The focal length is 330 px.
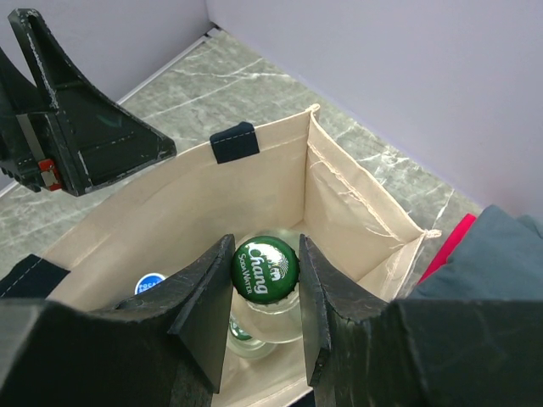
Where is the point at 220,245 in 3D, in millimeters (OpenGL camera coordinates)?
(-22, -16, -126)

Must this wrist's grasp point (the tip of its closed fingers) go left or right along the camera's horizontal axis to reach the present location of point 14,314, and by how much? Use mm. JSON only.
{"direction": "left", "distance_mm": 21}

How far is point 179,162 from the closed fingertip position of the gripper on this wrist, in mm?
148

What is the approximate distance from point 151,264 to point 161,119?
35.4 centimetres

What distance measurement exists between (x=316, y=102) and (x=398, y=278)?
43.6 cm

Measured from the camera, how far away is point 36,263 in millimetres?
236

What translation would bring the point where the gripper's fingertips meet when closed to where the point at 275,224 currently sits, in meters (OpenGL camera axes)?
(0.002, -0.011, -0.290)

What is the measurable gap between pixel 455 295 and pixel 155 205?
368 millimetres

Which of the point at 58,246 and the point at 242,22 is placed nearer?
the point at 58,246

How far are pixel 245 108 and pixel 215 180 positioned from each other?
0.327m

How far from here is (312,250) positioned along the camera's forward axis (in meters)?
0.124

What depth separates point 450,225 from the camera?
1.646ft

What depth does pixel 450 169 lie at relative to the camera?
50.9 centimetres

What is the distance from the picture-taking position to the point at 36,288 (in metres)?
0.239

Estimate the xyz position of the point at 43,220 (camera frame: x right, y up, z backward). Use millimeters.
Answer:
(-374, -30, -527)

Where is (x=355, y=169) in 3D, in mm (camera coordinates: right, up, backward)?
(60, 25, -258)

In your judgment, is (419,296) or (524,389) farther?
(419,296)

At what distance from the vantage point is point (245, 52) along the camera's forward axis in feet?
2.128

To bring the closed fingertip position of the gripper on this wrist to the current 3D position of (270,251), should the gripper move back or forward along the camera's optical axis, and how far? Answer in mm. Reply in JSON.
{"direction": "back", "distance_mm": 26}

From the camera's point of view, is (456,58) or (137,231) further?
(456,58)

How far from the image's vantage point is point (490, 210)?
1.470 ft

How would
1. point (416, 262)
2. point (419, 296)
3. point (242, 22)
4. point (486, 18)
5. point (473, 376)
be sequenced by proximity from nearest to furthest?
point (473, 376) < point (486, 18) < point (419, 296) < point (416, 262) < point (242, 22)

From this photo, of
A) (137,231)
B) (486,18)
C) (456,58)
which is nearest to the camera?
(137,231)

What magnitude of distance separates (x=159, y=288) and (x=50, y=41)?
0.173 m

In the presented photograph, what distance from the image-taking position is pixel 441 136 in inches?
18.84

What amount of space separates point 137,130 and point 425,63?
361 millimetres

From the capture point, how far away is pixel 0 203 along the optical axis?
54.2cm
